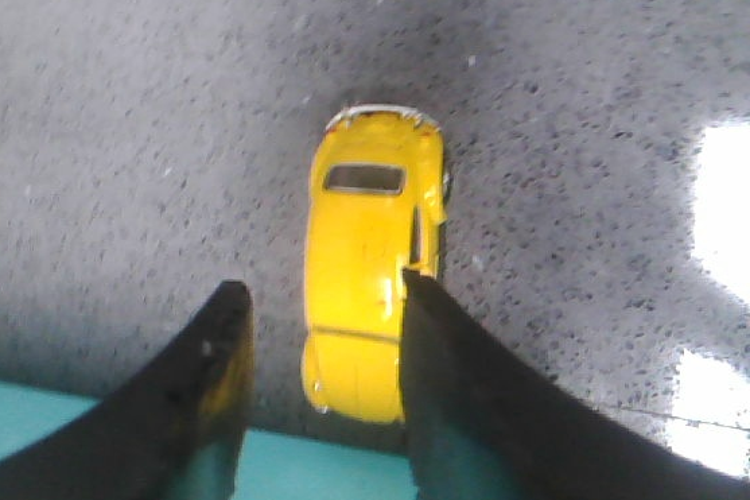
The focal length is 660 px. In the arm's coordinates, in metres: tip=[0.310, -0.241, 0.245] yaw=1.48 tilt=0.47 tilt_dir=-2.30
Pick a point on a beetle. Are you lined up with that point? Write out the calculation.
Beetle: at (366, 264)
Going straight down, the gripper lands at: (430, 256)
Offset right in the image: about -0.017 m
Offset up in the image: about -0.003 m
Image right, in the arm's axes = (cos(yaw), sin(yaw)) = (cos(1.48), sin(1.48)) = (0.091, 0.996)
Image up, in the arm's axes = (-sin(yaw), cos(yaw)) = (-0.996, 0.091)
Move = offset right * image right + offset up * image up = -0.017 * (0.091, 0.996) + (-0.003) * (-0.996, 0.091) = (0.001, -0.017) m
New position = tip + move = (0.310, -0.241) + (0.001, -0.017) = (0.311, -0.258) m
Distance to move = sqrt(0.001^2 + (-0.017)^2) = 0.017 m
Lined up (within 0.02 m)? 0.017 < 0.02, so yes
